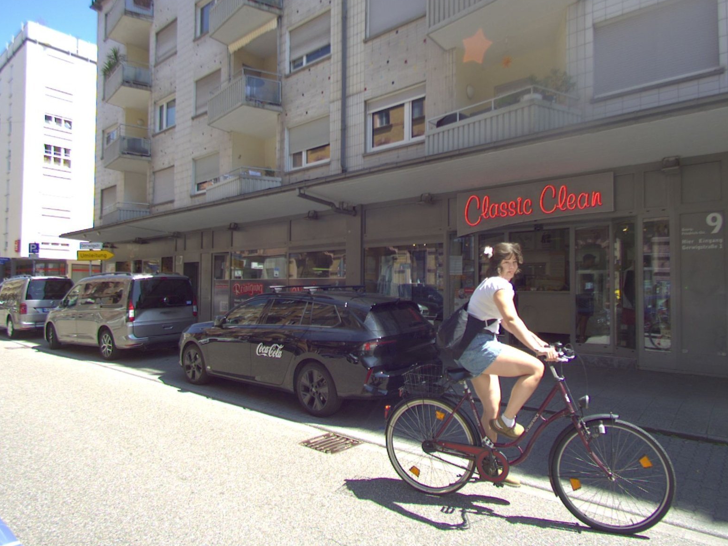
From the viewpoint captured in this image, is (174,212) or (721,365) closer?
(721,365)

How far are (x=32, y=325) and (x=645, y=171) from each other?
1530cm

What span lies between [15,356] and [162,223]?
21.5 ft

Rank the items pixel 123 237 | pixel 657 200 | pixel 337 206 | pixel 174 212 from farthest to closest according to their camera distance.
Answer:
pixel 123 237 > pixel 174 212 > pixel 337 206 > pixel 657 200

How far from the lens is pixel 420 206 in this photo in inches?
424

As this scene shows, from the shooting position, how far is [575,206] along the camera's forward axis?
28.1 ft

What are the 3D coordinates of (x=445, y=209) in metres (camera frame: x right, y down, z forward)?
(1.78, -1.36, 10.35)

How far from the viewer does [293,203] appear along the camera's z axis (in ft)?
39.5

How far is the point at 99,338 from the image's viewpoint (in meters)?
9.71

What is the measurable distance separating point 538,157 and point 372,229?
458 cm

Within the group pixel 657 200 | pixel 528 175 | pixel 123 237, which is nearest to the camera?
pixel 657 200

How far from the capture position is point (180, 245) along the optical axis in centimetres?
1745

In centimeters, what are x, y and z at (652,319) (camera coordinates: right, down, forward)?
(530, 83, 884)

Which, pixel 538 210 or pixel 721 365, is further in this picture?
pixel 538 210

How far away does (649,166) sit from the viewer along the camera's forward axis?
7993mm

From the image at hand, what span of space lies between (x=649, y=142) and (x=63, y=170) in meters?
36.4

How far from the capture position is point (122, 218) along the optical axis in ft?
57.7

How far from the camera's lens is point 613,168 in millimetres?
8292

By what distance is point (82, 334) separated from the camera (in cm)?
1014

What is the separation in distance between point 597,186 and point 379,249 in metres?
5.21

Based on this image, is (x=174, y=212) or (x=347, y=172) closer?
(x=347, y=172)

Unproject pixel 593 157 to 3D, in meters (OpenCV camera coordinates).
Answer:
(3.79, -1.86, 7.91)

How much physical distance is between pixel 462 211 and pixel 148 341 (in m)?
7.01
